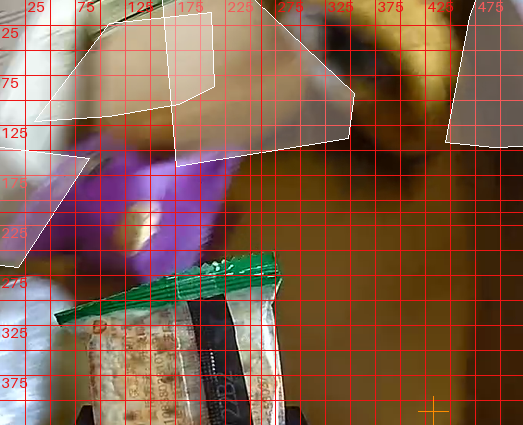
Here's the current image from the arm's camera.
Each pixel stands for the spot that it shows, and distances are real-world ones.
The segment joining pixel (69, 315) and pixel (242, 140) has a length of 7.7 centimeters.
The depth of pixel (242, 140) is 15.1 centimeters.
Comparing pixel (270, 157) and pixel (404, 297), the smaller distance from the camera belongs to pixel (404, 297).
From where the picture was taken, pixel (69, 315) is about 10.5 centimeters away.
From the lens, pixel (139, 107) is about 14.5 centimeters away.
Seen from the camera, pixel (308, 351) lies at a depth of 13.3 centimeters.
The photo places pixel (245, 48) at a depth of 14.8 centimeters.
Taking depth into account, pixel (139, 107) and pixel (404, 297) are 10.2 centimeters apart.
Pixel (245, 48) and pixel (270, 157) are 3.9 centimeters apart.
